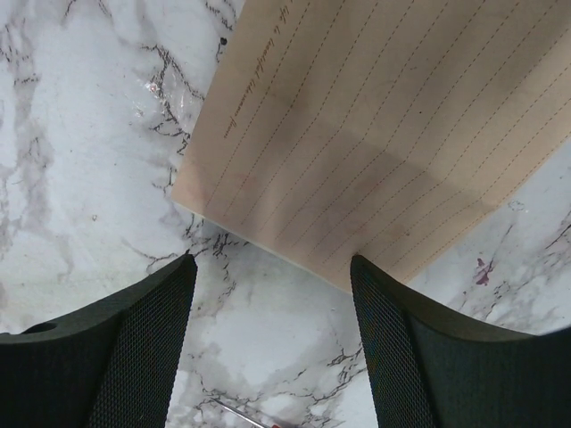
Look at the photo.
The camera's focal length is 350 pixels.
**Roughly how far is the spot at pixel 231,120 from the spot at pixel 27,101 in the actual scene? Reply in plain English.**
My estimate is 3 in.

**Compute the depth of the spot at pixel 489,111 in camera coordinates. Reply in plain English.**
The camera is 4 in from the spot at pixel 489,111.

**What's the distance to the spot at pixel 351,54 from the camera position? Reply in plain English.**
Roughly 4 in from the viewpoint.

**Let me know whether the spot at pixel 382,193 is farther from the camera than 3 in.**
yep

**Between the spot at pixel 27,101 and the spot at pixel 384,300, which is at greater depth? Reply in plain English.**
I'd go with the spot at pixel 27,101.

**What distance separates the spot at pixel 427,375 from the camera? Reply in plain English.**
Close to 3 in.

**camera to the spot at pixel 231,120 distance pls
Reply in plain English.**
It's roughly 5 in from the lens.

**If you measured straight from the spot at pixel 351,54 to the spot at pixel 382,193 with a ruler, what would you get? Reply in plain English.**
Estimated: 2 in.

